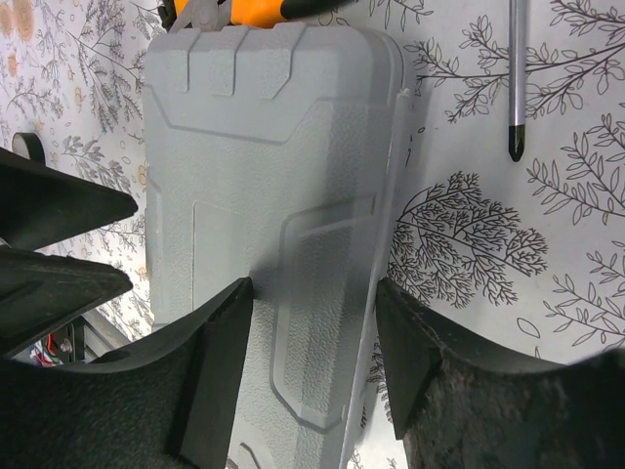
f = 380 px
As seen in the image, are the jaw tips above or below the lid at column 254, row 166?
Below
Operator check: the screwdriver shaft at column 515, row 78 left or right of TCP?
Right
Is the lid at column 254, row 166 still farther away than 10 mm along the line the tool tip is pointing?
Yep
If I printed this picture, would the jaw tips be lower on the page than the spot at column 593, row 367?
Nope
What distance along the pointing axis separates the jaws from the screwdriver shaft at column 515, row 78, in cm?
4.0 cm
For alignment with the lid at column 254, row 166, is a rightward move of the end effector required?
Nope
